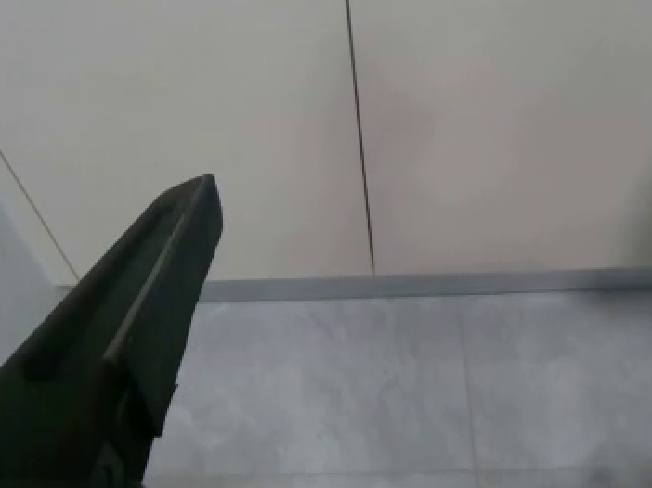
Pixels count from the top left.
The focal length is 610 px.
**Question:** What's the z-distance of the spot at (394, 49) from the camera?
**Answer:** about 579 mm

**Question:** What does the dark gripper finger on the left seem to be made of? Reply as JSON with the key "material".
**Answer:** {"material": "plastic"}

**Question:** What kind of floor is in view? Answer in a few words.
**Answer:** A grey tiled floor

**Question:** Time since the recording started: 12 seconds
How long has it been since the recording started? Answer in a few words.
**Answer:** 12 seconds

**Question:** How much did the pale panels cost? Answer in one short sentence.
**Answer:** The photo doesn't show what the panels cost, so I can't tell.

